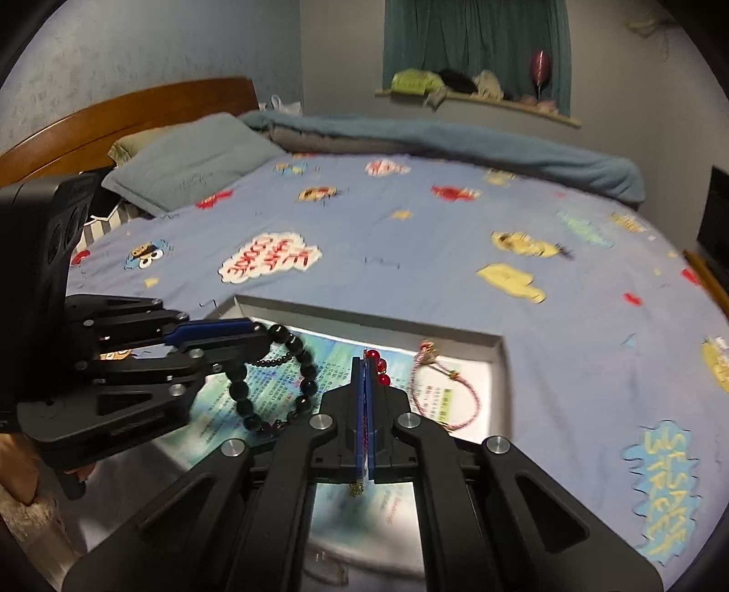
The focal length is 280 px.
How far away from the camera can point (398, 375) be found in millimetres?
236

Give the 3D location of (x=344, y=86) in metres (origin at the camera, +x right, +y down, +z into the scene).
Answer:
(-0.132, -1.719, 1.791)

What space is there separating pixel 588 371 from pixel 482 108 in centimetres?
211.5

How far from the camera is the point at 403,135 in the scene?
944 millimetres

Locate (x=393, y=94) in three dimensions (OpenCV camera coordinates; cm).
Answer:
(25.0, -157.8, 173.3)

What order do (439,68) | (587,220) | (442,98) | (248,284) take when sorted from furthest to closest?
(439,68) > (442,98) > (587,220) > (248,284)

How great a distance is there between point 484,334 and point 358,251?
0.824ft

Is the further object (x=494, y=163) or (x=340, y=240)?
(x=494, y=163)

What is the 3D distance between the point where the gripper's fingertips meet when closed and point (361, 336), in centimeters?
13.9

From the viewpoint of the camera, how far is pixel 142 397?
0.268ft

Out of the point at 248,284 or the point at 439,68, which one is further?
the point at 439,68

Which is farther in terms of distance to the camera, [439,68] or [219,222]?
[439,68]

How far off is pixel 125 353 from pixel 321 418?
0.345 metres

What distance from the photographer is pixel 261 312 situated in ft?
0.998

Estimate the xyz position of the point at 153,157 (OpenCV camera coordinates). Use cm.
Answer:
(-70.7, -48.1, 67.0)

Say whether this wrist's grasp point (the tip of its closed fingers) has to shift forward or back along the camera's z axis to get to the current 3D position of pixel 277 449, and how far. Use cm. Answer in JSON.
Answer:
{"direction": "back", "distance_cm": 6.3}

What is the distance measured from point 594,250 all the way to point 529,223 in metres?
0.155

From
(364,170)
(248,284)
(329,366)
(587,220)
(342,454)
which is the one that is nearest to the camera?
(342,454)

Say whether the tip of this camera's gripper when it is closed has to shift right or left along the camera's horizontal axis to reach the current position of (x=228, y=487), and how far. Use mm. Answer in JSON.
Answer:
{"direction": "left", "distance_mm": 33}

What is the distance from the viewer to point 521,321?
27.9 centimetres

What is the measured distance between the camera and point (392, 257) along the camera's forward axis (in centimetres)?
40.3

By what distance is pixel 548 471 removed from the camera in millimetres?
145

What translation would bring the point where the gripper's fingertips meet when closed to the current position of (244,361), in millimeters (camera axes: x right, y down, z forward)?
(-67, -1, 17)

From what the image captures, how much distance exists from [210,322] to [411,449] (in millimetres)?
132

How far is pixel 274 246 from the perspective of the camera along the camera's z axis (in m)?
0.444

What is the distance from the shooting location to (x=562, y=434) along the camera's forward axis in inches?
6.57

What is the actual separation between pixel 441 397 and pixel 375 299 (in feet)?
0.486
